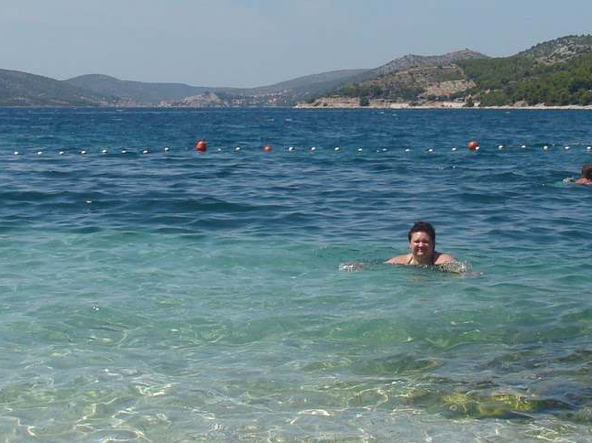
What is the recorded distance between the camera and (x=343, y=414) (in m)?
7.65

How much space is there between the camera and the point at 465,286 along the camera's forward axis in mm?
12544

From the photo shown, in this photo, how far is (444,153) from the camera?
4482 centimetres

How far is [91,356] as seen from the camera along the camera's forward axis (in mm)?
9353

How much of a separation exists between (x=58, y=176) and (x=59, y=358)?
22.7m

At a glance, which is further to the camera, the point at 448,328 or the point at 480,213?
the point at 480,213

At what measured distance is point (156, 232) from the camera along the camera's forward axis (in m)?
17.9

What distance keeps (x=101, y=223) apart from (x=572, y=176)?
17231 millimetres

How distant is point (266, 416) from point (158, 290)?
17.2 ft

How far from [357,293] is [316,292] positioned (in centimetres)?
52

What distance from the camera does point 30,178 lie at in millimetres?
30131

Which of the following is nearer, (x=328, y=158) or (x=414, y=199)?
(x=414, y=199)

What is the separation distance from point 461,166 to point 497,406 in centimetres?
2926

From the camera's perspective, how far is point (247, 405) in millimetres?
7855

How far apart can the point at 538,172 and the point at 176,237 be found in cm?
1866

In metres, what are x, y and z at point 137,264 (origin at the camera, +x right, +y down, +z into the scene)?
(-2.29, 0.61, 14.47)

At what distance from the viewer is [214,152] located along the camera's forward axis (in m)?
46.2

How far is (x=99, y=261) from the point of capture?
48.3 feet

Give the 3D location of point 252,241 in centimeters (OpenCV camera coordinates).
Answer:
(-73, 32, 1680)

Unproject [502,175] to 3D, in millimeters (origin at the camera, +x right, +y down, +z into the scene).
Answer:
(6748, -1514, 31579)

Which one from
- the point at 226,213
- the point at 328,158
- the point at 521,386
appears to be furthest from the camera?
the point at 328,158

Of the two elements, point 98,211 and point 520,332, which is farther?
point 98,211

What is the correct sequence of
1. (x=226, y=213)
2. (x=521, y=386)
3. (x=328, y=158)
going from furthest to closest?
(x=328, y=158) > (x=226, y=213) > (x=521, y=386)
